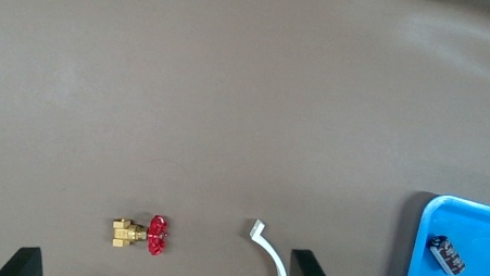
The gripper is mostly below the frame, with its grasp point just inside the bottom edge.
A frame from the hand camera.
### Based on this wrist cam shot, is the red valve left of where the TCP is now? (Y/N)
Y

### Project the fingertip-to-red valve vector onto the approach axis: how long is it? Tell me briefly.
38.7 cm along the approach axis.

